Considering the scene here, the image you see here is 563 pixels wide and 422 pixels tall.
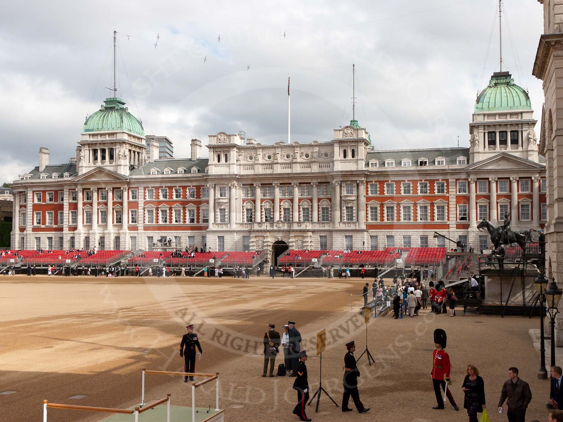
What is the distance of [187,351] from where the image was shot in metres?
16.0

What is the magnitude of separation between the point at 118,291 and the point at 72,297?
17.9 ft

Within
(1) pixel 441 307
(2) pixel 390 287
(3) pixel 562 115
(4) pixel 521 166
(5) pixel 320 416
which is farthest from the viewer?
(4) pixel 521 166

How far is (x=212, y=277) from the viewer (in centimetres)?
6698

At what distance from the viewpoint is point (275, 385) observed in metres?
16.0

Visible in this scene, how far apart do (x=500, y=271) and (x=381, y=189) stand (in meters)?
40.1

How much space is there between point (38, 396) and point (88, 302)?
2260 cm

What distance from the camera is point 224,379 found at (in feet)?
53.0

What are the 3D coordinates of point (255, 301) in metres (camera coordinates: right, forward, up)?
(-1.69, 36.02, -5.86)

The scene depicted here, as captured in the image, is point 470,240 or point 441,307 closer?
point 441,307

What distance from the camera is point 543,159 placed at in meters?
66.9

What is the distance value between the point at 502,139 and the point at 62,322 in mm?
56287

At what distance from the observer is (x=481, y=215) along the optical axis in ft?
223

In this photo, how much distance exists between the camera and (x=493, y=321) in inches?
1122

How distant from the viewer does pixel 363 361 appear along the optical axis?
62.7 feet

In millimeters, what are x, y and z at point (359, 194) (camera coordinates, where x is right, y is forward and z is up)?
(9999, 71173, 2093)

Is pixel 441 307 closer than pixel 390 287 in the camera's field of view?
Yes

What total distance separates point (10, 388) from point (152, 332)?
9158 mm

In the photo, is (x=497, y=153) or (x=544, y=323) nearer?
(x=544, y=323)

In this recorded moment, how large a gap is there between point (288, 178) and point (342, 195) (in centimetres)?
768

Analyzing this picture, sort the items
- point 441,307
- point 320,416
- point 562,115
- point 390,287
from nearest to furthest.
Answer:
point 320,416 → point 562,115 → point 441,307 → point 390,287

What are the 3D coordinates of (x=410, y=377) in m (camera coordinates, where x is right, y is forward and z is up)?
(3.90, 16.82, -5.01)

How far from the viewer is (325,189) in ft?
239
